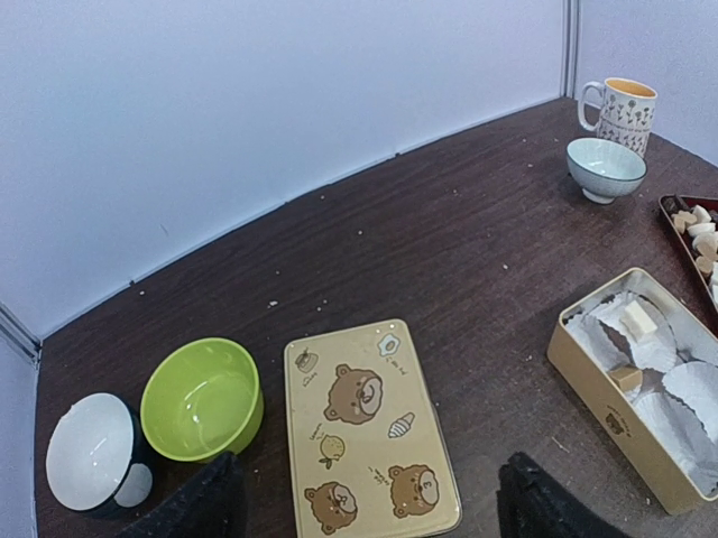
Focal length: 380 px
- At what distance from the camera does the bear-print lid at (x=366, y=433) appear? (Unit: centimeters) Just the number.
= 27.3
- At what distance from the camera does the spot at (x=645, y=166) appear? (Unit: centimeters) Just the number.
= 37.8
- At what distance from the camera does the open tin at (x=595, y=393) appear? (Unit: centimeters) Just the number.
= 24.7
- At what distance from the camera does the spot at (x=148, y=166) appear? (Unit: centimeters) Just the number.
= 42.4
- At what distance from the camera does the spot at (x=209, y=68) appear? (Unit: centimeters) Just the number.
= 39.6
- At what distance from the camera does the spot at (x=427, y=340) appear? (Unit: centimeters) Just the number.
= 33.9
